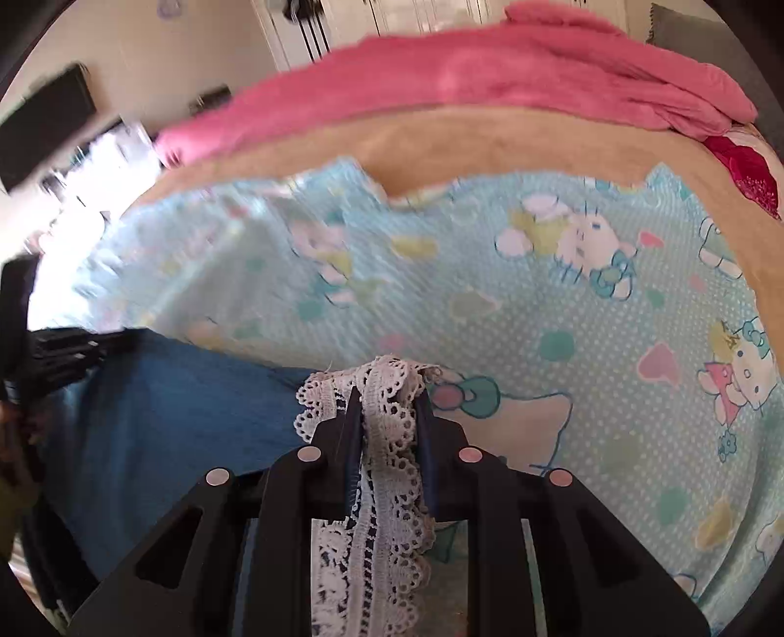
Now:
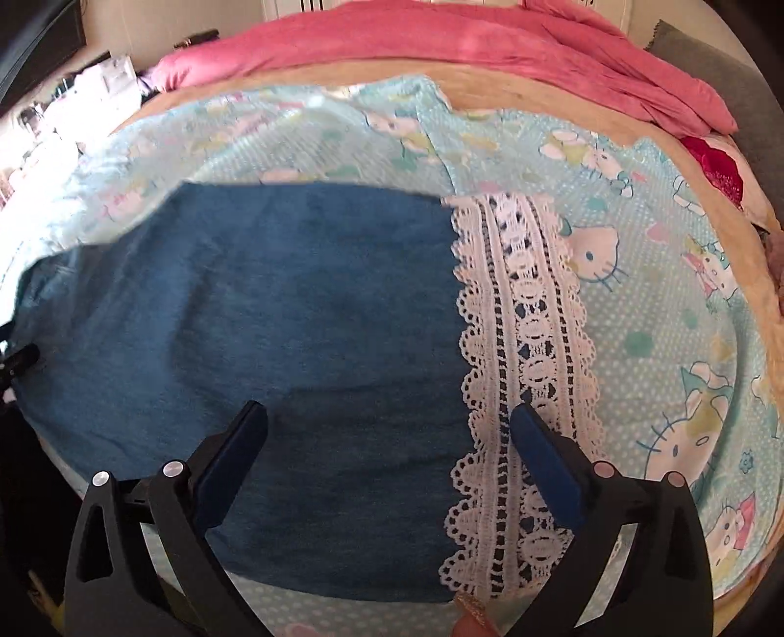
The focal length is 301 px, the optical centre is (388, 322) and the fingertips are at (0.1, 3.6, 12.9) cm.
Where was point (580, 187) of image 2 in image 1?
[541, 308]
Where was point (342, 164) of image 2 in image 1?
[249, 316]
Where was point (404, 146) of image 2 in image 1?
[320, 274]
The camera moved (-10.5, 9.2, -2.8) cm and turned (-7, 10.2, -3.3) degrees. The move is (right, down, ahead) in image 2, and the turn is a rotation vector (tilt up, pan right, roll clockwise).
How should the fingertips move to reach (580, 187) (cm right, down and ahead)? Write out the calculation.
In image 1: (541, 308)
Lens distortion: too large to triangulate
Depth ≈ 20.4 cm
Right of the camera ≈ 16.8 cm
Down from the camera ≈ -11.8 cm
From the fingertips = (right, down, depth) - fingertips = (16.8, -11.8, 20.4) - (0.1, 3.6, 12.9) = (16.7, -15.4, 7.5) cm
Is that point where the fingertips would close? no
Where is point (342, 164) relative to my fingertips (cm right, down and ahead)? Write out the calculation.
In image 1: (249, 316)
Lens distortion: large, but it has little effect on this depth
With the camera's turn undone = (249, 316) rotated by (7, -10.2, 3.3) degrees = (177, 265)
Disparity in x = 177 - 342 = -165 px
Pixels from centre = 177 - 388 = -211 px
Depth = (focal length × move right - pixels from centre × move ahead) / disparity = (301 × (-10.5) - (-211) × (-2.8)) / (-165) = (-3160.5 - 590.8) / (-165) = -3751.3 / (-165) = 22.7 cm
Right of the camera ≈ -3.9 cm
Down from the camera ≈ -13.3 cm
From the fingertips = (right, down, depth) - fingertips = (-3.9, -13.3, 22.7) - (0.1, 3.6, 12.9) = (-4.0, -16.9, 9.8) cm
Is that point where the fingertips would close? no
